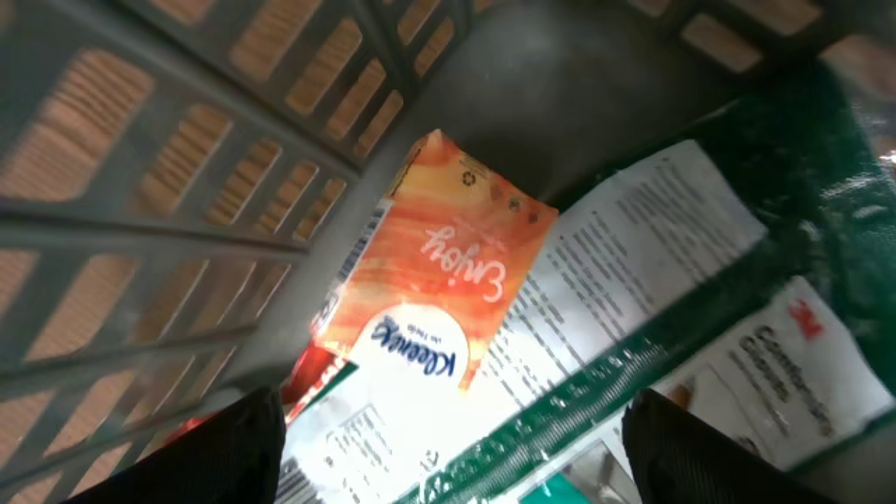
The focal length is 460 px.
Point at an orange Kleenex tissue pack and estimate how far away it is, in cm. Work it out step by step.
Pixel: (430, 277)
Endpoints: (382, 368), (489, 171)
Size in pixels = √((489 − 382)² + (368 − 171)²) = 224 px
Physical size ≈ 6.9 cm
Distance from the camera = focal length × physical size / size in pixels = 460 × 6.9 / 224 = 14.2 cm
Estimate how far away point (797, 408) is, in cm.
16.3
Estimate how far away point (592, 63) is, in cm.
17.3
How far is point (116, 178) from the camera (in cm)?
8.0
